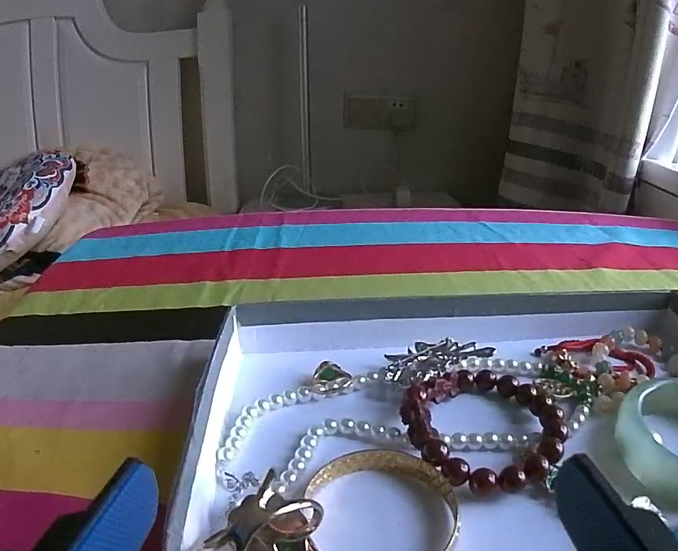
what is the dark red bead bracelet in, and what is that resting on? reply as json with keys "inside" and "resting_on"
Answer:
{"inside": "shallow white box", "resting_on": "striped cloth"}
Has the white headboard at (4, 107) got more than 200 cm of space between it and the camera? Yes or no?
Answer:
No.
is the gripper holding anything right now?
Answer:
no, its blue and black fingers are open and don't seem to be holding anything.
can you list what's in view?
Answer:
there's a box of jewellery with pearls, bracelets, a gold bangle and a pale green bangle, plus a striped cloth, a white headboard, a patterned pillow, a curtain and a wall socket.
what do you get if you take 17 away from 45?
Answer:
45 minus 17 is 28.
